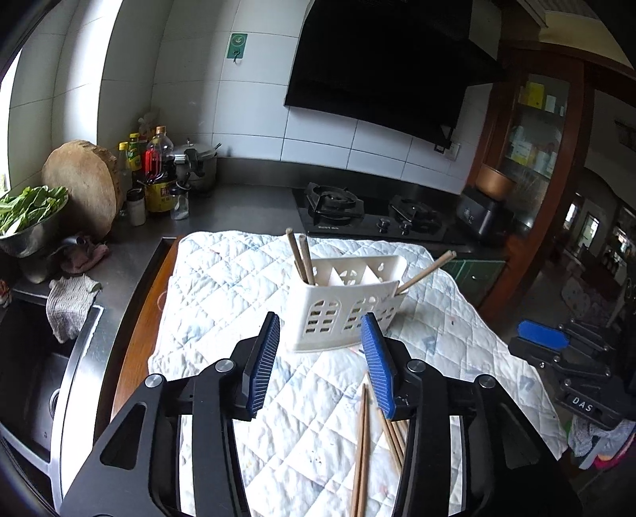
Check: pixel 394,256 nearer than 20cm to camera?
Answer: no
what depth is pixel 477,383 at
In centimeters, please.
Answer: Depth: 6.4cm.
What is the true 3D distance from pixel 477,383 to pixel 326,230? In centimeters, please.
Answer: Around 74.3cm, point to point.
